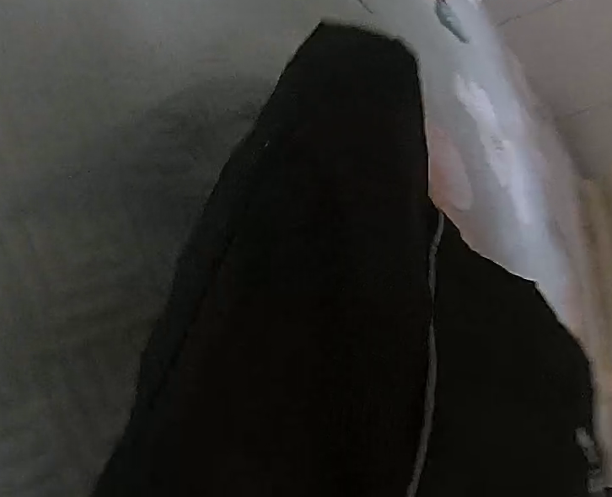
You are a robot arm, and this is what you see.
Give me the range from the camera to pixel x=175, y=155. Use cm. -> ~18.2 centimeters
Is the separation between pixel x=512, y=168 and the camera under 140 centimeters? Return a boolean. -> true
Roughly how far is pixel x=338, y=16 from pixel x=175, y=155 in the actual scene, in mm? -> ~227 millimeters
